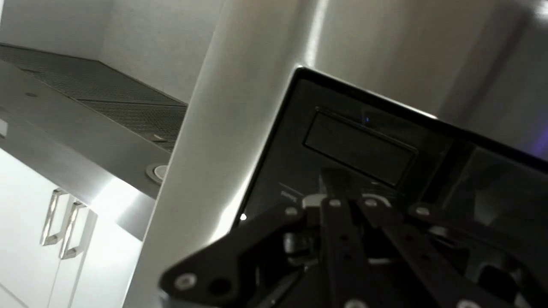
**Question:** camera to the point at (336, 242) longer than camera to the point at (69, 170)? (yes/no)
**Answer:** No

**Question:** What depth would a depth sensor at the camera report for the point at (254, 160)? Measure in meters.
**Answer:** Approximately 0.222 m

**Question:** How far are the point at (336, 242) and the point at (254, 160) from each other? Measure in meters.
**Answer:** Approximately 0.134 m

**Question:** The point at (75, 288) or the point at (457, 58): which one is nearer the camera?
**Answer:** The point at (457, 58)

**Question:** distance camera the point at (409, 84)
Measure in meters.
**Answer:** Approximately 0.187 m

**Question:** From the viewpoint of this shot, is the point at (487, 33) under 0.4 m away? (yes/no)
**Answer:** Yes

